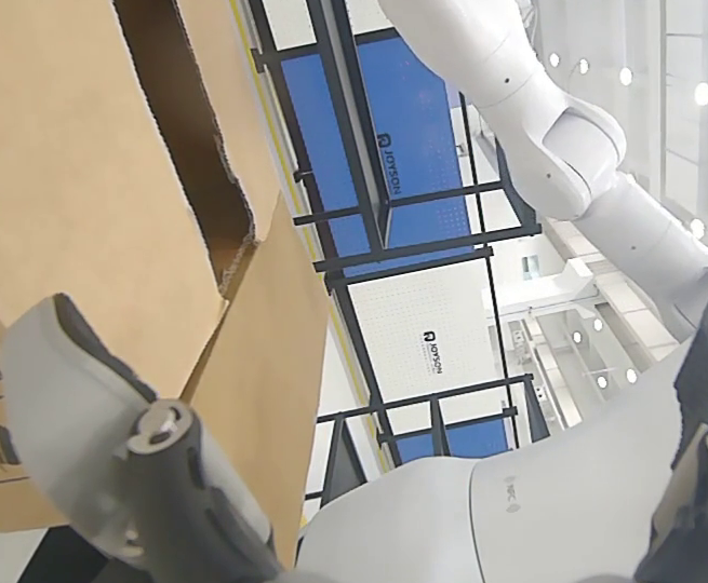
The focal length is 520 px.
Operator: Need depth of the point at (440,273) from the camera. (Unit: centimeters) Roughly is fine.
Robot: 332 cm
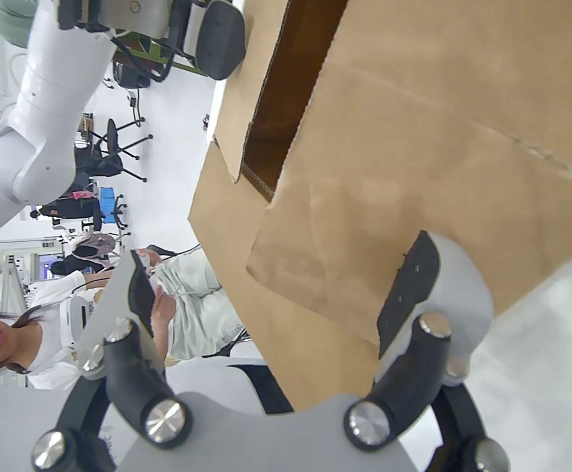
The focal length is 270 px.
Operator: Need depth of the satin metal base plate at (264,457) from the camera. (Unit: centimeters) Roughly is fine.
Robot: 5 cm
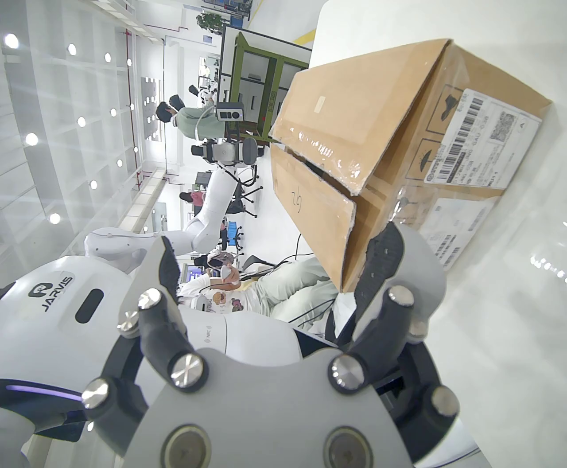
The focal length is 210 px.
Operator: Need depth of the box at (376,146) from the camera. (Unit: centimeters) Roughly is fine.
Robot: 17 cm
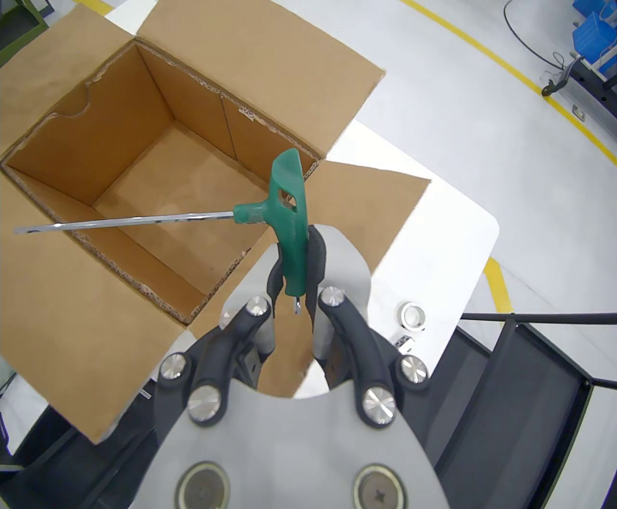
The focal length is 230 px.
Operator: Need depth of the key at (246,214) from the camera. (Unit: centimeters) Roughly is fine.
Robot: 11 cm
